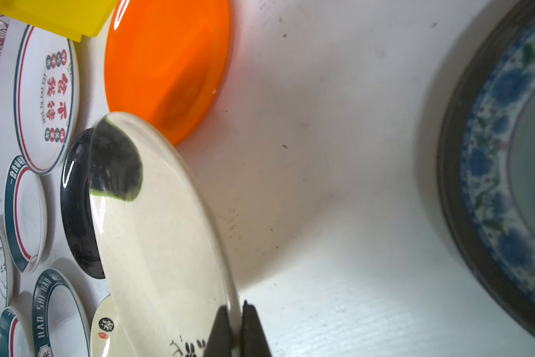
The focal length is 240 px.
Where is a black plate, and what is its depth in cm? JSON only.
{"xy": [75, 211], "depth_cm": 29.4}
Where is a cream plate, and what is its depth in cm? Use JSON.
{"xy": [161, 248], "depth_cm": 14.0}
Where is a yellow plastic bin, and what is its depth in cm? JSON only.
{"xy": [66, 2], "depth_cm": 23.6}
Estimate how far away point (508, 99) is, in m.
0.098
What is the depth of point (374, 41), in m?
0.125
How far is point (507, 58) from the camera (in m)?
0.094
